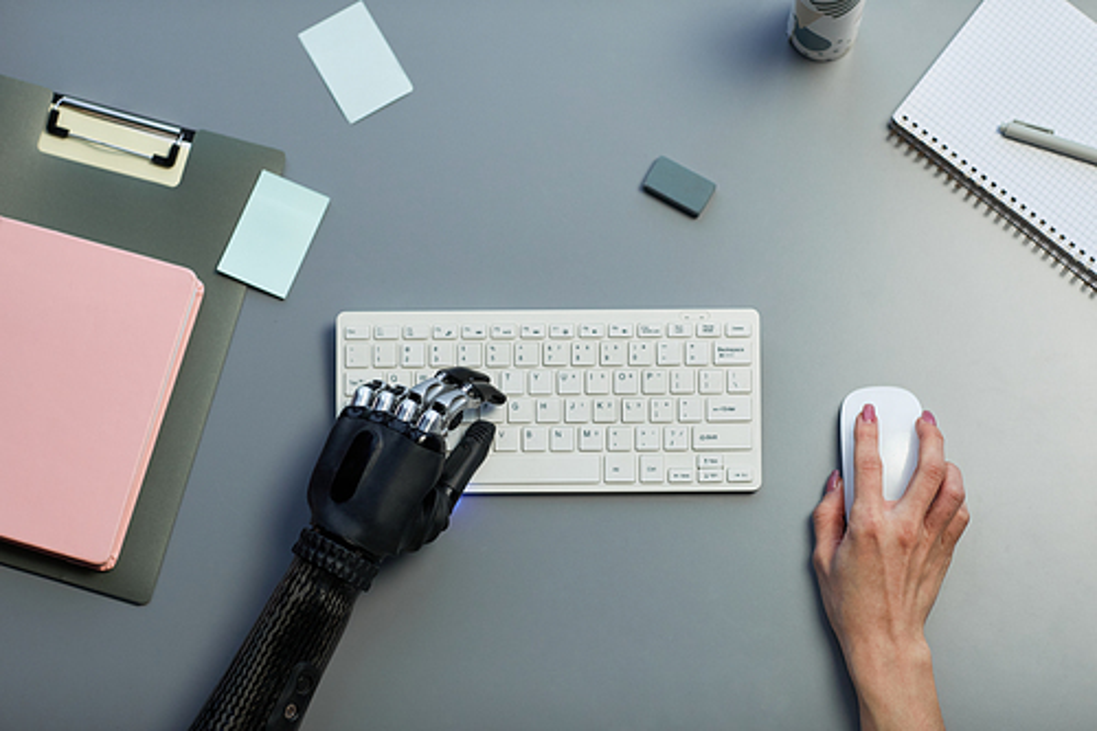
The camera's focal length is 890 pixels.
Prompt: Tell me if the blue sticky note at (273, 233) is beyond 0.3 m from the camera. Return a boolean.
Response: True

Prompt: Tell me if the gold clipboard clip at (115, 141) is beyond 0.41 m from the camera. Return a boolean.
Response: True

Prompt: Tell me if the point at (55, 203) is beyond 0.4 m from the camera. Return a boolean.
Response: True

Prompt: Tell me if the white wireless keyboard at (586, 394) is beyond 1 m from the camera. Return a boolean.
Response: False

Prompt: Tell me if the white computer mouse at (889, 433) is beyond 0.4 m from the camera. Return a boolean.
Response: True

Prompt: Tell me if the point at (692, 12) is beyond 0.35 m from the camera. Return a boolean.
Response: True

